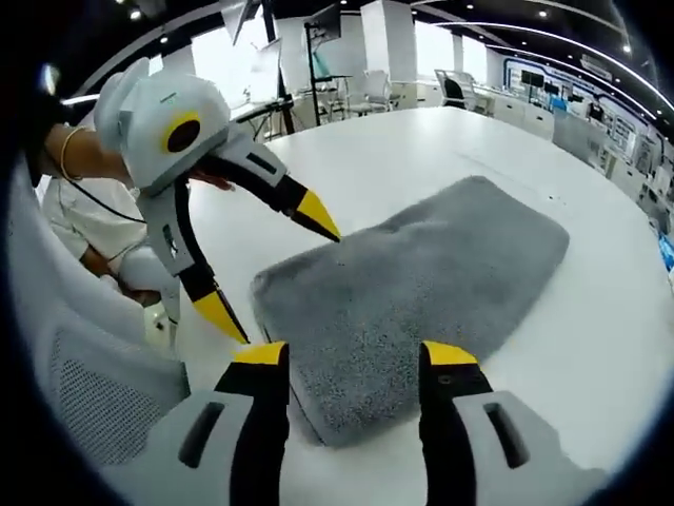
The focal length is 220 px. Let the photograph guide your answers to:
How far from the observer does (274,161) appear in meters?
0.161

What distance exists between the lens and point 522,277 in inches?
7.27

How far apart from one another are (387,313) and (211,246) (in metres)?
0.259

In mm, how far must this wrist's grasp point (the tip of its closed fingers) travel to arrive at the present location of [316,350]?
60

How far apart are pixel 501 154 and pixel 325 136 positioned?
1.554ft

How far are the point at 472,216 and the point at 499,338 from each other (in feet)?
0.553

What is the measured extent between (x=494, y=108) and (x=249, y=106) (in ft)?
8.920

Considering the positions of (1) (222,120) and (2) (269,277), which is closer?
(1) (222,120)

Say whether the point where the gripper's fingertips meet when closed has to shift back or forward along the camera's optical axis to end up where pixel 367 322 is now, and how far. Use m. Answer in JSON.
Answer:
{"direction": "forward", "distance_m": 0.052}

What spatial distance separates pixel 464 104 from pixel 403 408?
2.736 metres

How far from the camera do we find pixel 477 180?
33.0 cm

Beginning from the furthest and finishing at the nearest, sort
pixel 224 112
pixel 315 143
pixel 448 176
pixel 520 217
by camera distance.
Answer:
pixel 315 143, pixel 448 176, pixel 520 217, pixel 224 112

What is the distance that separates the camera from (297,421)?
4.90 inches

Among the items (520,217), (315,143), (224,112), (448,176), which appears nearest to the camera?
(224,112)

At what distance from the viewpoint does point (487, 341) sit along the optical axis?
149 millimetres

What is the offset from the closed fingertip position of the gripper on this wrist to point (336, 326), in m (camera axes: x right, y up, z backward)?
(-0.021, -0.013, -0.052)

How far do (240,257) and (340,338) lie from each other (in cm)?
16.5

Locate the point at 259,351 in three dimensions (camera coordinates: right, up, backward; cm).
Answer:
(-4.2, -5.0, -9.1)

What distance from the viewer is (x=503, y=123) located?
0.685 meters

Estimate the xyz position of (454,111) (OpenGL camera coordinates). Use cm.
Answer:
(48.7, 61.8, -80.7)

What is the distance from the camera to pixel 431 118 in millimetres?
675

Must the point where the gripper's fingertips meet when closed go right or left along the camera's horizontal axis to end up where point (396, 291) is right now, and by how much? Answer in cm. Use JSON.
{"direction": "right", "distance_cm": 3.3}

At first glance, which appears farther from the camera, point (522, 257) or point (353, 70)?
point (353, 70)

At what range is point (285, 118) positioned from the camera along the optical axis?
0.800 m

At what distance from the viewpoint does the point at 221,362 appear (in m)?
0.160

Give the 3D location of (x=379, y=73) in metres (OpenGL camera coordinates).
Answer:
(0.468, 2.585, -2.593)
